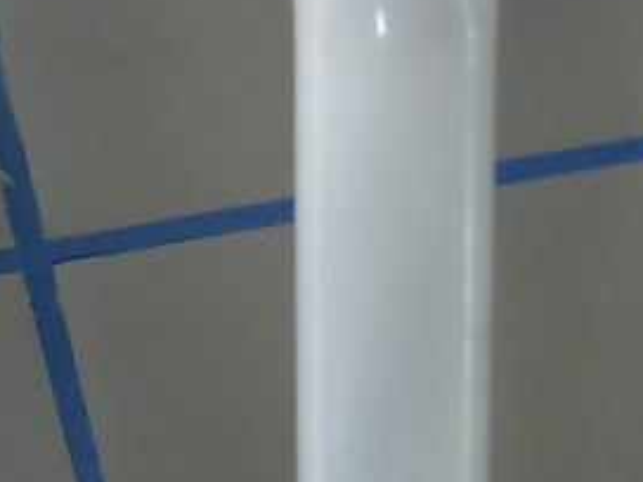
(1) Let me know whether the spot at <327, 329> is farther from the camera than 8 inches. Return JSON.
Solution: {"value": false}
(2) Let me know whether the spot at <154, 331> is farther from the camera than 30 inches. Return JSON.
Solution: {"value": false}
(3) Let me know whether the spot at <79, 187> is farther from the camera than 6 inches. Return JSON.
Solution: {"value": true}
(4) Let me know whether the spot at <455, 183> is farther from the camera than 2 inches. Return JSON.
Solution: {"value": true}
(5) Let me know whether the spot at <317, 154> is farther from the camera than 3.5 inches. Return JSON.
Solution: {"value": true}
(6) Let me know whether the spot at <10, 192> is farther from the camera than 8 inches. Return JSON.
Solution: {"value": true}
